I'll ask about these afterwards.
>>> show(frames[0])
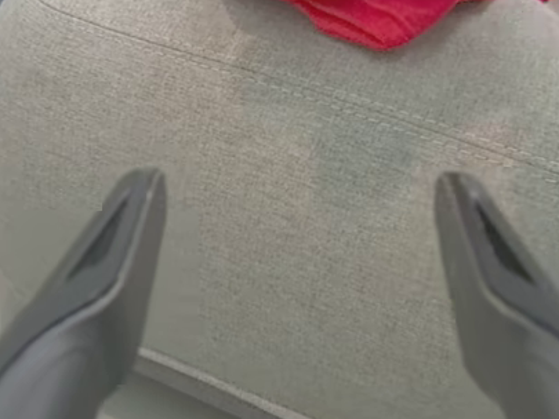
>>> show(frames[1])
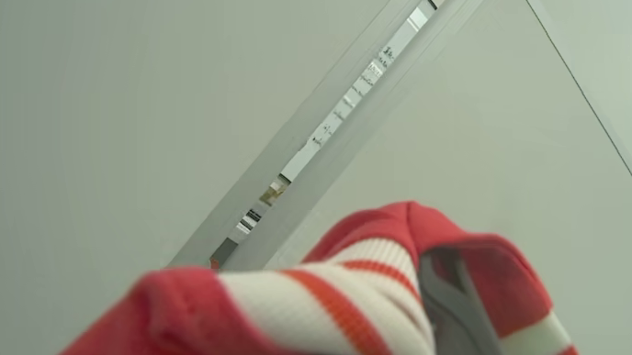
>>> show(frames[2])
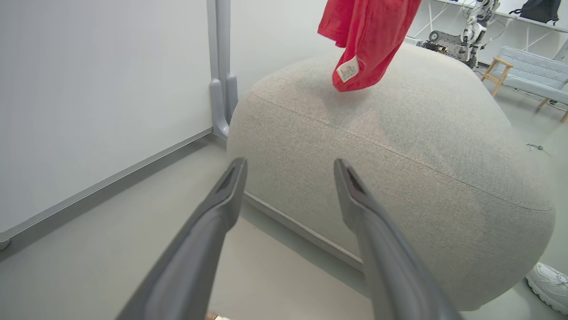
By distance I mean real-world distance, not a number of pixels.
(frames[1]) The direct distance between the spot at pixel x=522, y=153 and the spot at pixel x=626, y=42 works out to 10.5 in.
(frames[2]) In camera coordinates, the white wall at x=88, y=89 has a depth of 15.7 in.
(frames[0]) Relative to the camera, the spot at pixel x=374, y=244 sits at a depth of 13.2 in.
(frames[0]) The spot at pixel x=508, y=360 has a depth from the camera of 3.1 in.
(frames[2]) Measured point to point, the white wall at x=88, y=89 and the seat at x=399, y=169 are 22.5 in apart.
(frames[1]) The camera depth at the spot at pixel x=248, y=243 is 21.3 in.
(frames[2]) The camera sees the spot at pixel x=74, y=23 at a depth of 13.4 in.
